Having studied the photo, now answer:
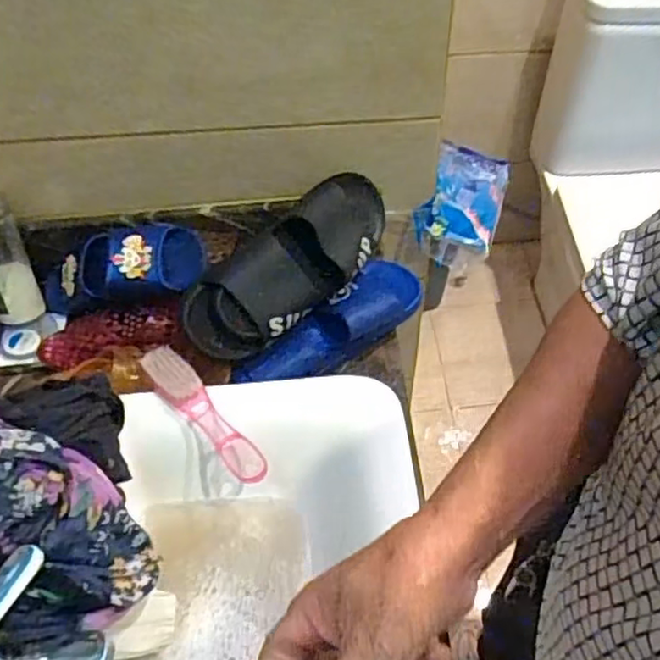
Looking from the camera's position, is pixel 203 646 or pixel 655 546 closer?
pixel 655 546

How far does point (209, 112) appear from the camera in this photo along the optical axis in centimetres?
79.7

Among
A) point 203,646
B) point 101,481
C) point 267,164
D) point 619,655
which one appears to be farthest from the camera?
point 267,164

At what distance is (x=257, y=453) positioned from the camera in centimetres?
70.1

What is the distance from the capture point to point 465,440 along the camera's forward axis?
1580mm

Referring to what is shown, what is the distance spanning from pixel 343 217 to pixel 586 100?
105.8 cm

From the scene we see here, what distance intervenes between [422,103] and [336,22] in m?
0.144

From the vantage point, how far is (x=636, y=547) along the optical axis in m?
0.334

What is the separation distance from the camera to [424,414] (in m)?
1.638

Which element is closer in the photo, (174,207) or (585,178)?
(174,207)

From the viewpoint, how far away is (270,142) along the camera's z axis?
0.843 meters

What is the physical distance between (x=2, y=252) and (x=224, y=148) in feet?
1.011

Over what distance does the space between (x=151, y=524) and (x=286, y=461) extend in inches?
6.23

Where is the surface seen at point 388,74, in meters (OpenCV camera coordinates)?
(0.070, -0.298, 0.794)

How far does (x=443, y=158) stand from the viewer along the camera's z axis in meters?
1.040

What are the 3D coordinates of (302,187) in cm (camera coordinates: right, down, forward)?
(-3.4, -19.1, 92.3)

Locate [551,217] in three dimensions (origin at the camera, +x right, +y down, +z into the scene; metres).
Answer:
(0.659, -0.334, 1.948)

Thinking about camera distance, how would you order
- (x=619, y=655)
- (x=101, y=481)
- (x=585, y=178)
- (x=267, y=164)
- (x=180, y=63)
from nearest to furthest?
(x=619, y=655), (x=101, y=481), (x=180, y=63), (x=267, y=164), (x=585, y=178)

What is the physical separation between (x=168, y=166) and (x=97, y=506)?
44.7 cm

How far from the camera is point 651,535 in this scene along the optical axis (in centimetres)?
32.3

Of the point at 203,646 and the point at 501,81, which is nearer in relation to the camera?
the point at 203,646

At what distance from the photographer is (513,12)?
1384mm

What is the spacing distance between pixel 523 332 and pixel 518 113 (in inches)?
21.77
